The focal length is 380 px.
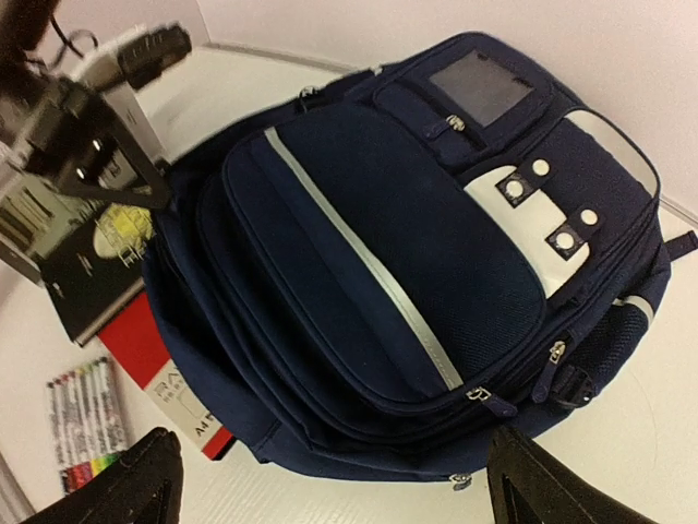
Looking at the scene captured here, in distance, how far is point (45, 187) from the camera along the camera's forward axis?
329 millimetres

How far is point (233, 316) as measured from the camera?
8.31 inches

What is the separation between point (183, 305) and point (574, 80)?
0.474 m

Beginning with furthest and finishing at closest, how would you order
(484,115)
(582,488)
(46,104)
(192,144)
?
(192,144), (484,115), (46,104), (582,488)

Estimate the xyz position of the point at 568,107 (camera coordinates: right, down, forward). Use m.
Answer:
(0.225, -0.153, 0.303)

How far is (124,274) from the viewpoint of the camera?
0.343 m

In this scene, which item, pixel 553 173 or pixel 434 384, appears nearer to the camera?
pixel 434 384

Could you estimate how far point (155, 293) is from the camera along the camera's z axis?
217mm

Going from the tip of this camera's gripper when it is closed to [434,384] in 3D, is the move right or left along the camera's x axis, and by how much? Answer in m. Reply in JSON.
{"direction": "right", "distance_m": 0.050}

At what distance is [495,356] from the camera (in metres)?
0.209

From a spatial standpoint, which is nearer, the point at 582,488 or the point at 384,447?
the point at 582,488

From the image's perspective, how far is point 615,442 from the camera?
0.807 ft

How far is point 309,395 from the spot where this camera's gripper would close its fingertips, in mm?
109

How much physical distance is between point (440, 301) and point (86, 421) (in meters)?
0.346

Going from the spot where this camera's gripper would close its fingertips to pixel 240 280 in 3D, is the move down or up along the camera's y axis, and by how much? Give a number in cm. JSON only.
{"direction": "up", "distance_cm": 4.1}

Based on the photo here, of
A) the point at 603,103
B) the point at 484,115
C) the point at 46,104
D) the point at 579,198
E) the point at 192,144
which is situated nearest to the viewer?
the point at 46,104

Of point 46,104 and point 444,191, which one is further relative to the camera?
point 444,191

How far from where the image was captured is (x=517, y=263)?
236 mm

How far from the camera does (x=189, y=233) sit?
0.763 ft

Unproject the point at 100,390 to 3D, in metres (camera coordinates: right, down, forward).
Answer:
(-0.239, 0.126, 0.307)

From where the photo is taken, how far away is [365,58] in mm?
522

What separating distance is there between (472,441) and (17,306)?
55.1 centimetres

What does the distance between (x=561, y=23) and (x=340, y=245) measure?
36.7cm

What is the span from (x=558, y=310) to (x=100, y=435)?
0.407 metres

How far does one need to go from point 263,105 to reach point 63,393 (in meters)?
0.454

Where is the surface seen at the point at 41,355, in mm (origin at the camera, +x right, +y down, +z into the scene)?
(-355, 110, 340)

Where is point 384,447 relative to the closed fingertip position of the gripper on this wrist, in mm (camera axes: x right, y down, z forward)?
(22, 52, 99)
